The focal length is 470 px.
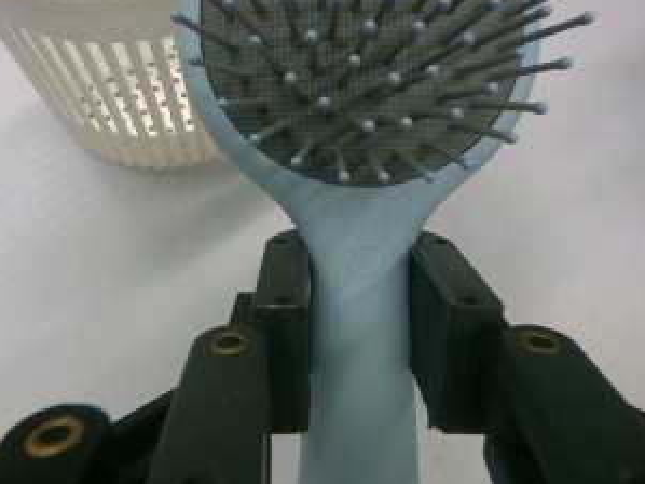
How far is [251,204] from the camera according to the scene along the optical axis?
0.230 metres

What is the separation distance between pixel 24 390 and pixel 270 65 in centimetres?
17.3

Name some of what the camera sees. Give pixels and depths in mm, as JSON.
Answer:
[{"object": "light blue hairbrush", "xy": [367, 139], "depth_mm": 85}]

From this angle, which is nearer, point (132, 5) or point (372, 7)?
point (372, 7)

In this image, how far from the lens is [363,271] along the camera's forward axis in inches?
3.56

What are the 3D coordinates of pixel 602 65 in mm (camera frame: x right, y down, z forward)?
(180, -113, 299)

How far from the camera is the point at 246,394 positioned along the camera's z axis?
6.0cm

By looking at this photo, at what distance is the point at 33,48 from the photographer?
162mm

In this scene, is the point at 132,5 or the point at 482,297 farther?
the point at 132,5

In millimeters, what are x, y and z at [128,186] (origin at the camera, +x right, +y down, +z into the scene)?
(-95, -27, 227)

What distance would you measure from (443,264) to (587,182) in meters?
0.211

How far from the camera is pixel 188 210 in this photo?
22.5 cm

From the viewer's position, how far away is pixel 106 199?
0.732ft

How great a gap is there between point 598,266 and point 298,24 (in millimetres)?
213

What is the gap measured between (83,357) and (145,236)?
0.058 meters

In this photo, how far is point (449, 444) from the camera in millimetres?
189

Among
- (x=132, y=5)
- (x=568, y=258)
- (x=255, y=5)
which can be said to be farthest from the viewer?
(x=568, y=258)

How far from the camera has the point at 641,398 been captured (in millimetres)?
203
